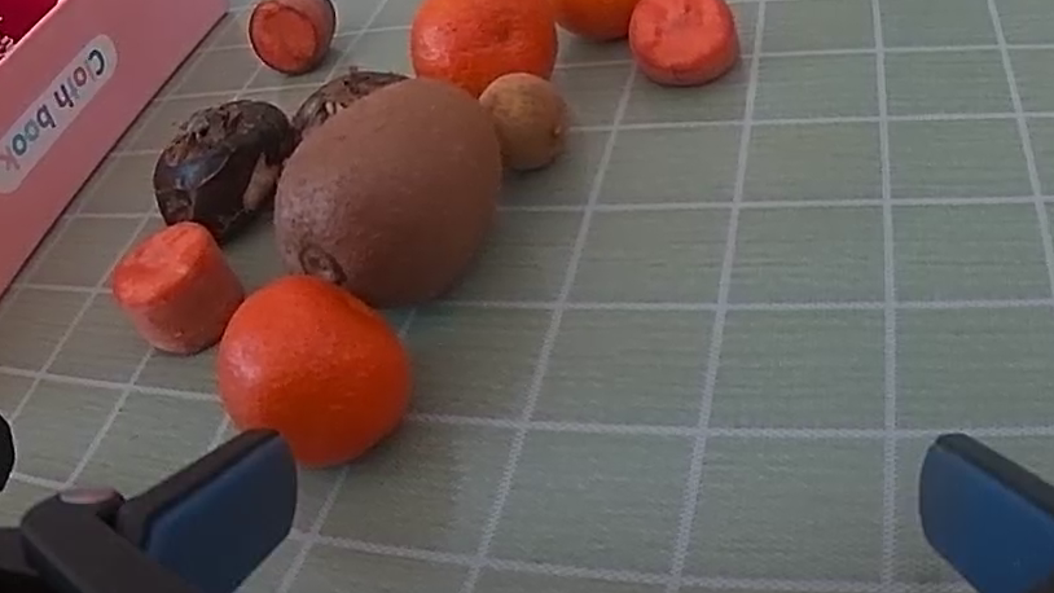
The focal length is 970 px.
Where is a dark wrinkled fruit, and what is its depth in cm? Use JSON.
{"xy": [220, 166], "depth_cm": 24.9}
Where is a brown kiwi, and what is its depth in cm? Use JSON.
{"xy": [386, 201], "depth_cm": 19.9}
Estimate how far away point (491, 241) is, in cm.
24.1
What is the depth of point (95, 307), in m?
0.252
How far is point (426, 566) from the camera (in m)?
0.171
